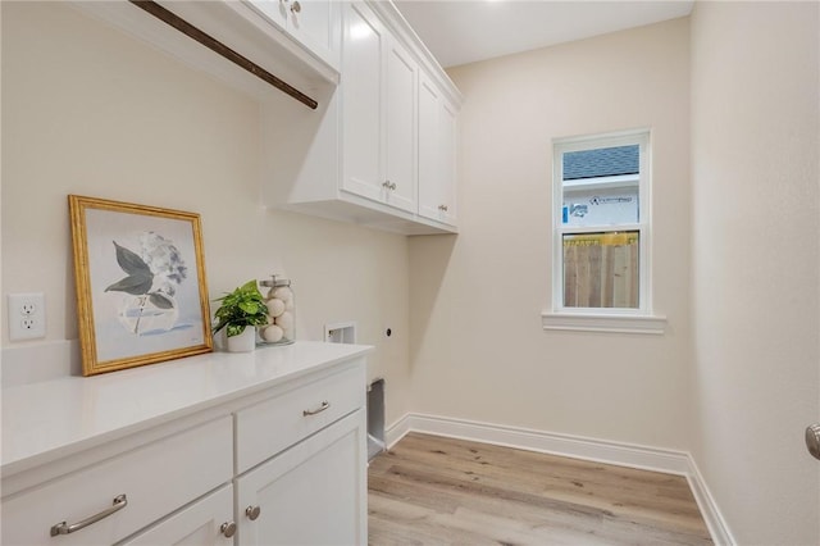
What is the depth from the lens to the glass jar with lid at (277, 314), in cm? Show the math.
Edges: (277, 275), (275, 344)
Real span across the line of sight ≈ 27.0 cm
Span in pixels = sqrt((277 - 275)^2 + (344 - 275)^2) = 69 px
Focal length ≈ 420 px
Depth = focal length * real span / span in pixels = 420 * 27.0 / 69 = 164.3 cm
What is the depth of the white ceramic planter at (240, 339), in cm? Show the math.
Edges: (226, 339), (255, 339)
Real span across the line of sight ≈ 10.3 cm
Span in pixels = 255 - 226 = 29 px
Depth = focal length * real span / span in pixels = 420 * 10.3 / 29 = 149.2 cm
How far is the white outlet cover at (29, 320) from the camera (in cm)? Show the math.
Edges: (27, 293), (27, 340)
Real span across the line of sight ≈ 11.6 cm
Span in pixels = 340 - 293 = 47 px
Depth = focal length * real span / span in pixels = 420 * 11.6 / 47 = 103.7 cm
